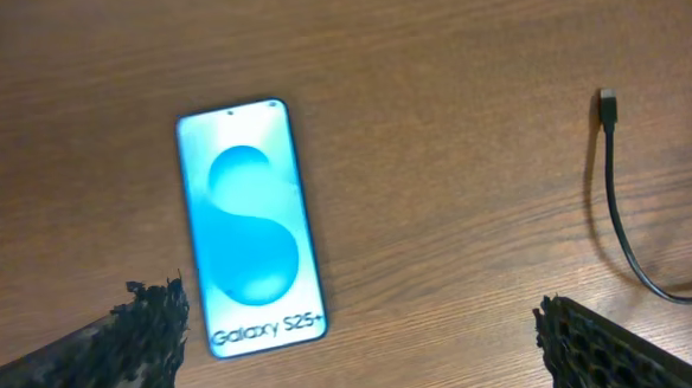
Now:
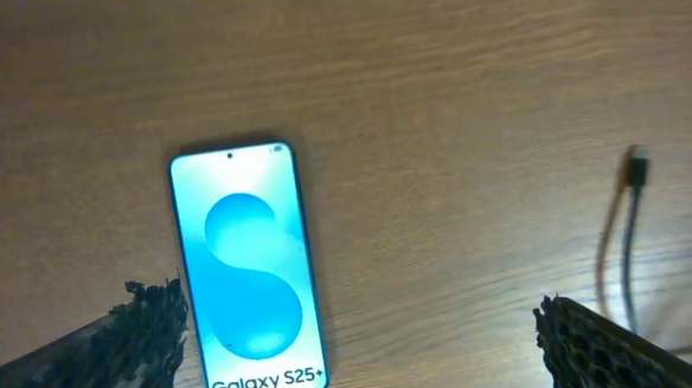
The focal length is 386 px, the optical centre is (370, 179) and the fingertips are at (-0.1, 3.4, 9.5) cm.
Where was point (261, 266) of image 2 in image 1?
[259, 213]
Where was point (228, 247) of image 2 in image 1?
[229, 196]
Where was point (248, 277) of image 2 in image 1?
[247, 224]
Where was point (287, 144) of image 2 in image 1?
[281, 101]
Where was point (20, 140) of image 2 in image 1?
[49, 114]
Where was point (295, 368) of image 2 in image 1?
[294, 313]
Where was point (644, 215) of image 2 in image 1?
[621, 152]
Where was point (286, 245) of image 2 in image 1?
[282, 191]
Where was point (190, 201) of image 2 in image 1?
[194, 156]
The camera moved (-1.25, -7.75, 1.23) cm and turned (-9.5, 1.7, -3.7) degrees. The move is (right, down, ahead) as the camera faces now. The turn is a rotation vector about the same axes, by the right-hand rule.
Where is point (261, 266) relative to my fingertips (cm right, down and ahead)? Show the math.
Same point in image 1: (259, 213)
Lens distortion: small
Corrected for the turn = (259, 213) rotated by (9.5, -1.7, 3.7) degrees = (246, 141)
Shift in y = 141 - 266 = -125 px
Pixels from centre = 141 - 179 = -38 px
Depth = (focal length · move down - pixels from centre · move ahead) / shift = (386 · (-7.75) - (-38) · 1.23) / (-125) = (-2991.5 - (-46.74)) / (-125) = -2944.76 / (-125) = 23.6 cm
Right of the camera = (x - centre x) · depth / focal length = (261 - 370) · 23.6 / 386 = -6.7 cm
Down from the camera = (y - centre y) · depth / focal length = (266 - 179) · 23.6 / 386 = 5.3 cm
From the fingertips = (right, down, depth) - fingertips = (-6.7, 5.3, 23.6) - (-0.1, 3.4, 9.5) = (-6.6, 1.9, 14.1) cm
Between the fingers? no
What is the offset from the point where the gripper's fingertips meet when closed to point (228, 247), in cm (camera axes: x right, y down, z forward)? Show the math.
Same point in image 1: (229, 196)
Lens distortion: small
Corrected for the turn = (229, 196) rotated by (9.5, -1.7, 3.7) degrees = (216, 122)
Shift in y = 122 - 247 = -125 px
Pixels from centre = 122 - 179 = -57 px
Depth = (focal length · move down - pixels from centre · move ahead) / shift = (386 · (-7.75) - (-57) · 1.23) / (-125) = (-2991.5 - (-70.11)) / (-125) = -2921.39 / (-125) = 23.4 cm
Right of the camera = (x - centre x) · depth / focal length = (228 - 370) · 23.4 / 386 = -8.6 cm
Down from the camera = (y - centre y) · depth / focal length = (247 - 179) · 23.4 / 386 = 4.1 cm
From the fingertips = (right, down, depth) - fingertips = (-8.6, 4.1, 23.4) - (-0.1, 3.4, 9.5) = (-8.5, 0.7, 13.9) cm
Between the fingers? no
